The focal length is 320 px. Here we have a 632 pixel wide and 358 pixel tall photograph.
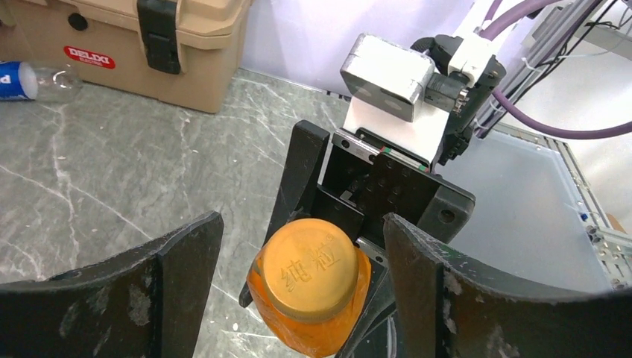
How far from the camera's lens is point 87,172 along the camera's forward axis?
0.467 metres

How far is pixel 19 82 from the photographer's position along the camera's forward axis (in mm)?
481

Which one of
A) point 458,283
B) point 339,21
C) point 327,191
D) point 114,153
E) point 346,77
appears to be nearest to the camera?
point 458,283

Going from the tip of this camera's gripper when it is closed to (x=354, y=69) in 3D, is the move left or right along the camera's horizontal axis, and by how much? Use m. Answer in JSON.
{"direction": "right", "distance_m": 0.025}

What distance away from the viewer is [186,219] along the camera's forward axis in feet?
1.516

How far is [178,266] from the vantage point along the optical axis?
0.102 metres

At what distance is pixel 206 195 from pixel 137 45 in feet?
0.826

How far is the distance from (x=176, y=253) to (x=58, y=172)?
0.483 metres

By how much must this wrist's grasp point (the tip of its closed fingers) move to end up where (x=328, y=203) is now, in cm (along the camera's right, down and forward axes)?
(1.5, -0.1, 7.7)

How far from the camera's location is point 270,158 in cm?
57.1

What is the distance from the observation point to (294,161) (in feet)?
0.658

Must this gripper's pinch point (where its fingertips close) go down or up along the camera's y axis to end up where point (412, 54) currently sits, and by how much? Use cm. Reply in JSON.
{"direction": "up", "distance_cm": 7.7}

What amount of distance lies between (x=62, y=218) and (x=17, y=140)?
16.2cm

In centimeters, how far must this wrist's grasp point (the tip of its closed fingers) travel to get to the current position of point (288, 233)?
2.0

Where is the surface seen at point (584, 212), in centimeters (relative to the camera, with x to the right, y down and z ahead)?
(59.0, 7.0, 69.6)

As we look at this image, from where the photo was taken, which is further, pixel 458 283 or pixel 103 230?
pixel 103 230

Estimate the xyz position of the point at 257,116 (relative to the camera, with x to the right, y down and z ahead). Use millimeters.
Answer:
(-112, -125, 628)

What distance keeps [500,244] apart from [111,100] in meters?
0.743

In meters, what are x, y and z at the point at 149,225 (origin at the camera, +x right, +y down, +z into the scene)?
(-0.229, 0.062, 0.442)

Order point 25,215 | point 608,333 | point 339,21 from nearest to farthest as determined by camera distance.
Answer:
point 608,333 < point 25,215 < point 339,21

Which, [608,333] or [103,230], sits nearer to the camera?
[608,333]

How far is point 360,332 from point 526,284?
5.05 inches

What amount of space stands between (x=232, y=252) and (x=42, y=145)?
33.1 cm

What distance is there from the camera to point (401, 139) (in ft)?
0.636

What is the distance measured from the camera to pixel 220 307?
40.1cm

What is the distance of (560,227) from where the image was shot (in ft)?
2.140

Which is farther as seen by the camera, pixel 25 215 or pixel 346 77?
pixel 25 215
